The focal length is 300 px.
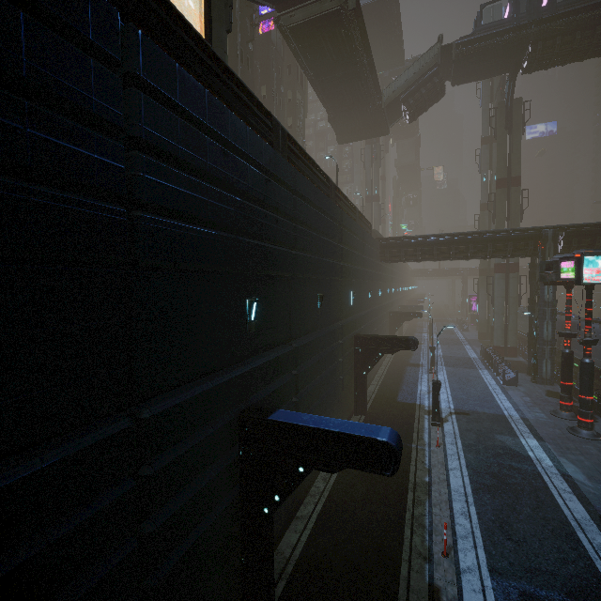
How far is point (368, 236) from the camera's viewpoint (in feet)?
74.0

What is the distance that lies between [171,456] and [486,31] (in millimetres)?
39450

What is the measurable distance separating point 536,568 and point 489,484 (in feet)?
12.1

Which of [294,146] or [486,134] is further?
[486,134]

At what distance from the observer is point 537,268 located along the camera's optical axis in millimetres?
25578

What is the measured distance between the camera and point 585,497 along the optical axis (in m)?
11.1

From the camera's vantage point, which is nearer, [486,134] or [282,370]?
[282,370]

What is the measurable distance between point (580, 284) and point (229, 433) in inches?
695

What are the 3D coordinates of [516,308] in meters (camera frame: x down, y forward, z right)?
(0.85, 32.03, 23.07)

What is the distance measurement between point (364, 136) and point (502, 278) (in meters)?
22.4

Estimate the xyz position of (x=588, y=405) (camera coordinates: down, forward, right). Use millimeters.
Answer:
(5406, 15516, 14861)

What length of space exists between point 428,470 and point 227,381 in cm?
1094

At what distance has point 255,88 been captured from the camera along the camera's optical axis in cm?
2919

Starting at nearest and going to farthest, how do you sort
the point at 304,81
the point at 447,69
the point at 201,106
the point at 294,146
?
the point at 201,106 → the point at 294,146 → the point at 447,69 → the point at 304,81

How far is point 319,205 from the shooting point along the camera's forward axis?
485 inches

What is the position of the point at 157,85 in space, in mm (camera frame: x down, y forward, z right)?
(-3506, 4910, -2340)

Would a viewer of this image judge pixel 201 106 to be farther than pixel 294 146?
No

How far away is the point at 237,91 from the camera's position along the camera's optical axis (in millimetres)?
7734

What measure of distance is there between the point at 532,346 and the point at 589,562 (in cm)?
2115

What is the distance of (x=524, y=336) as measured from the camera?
36.5 meters

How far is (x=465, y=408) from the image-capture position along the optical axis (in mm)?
19156

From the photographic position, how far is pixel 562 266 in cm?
1555

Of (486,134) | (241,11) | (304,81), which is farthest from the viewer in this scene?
(486,134)
